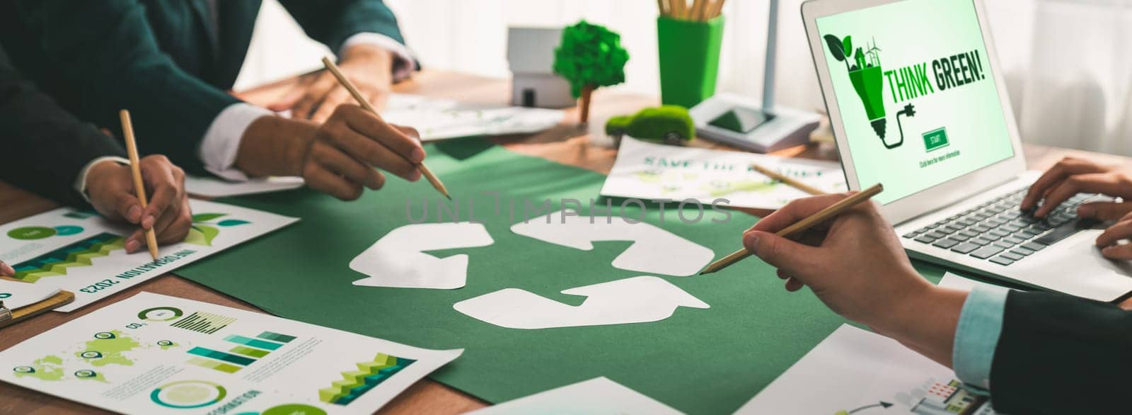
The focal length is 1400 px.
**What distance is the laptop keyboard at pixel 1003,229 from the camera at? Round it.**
1.3 m

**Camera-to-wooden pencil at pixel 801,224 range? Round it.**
1.1 m

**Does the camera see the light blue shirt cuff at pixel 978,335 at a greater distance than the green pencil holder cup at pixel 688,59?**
no

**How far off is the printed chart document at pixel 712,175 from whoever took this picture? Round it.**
1.5 m

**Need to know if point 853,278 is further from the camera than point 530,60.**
no

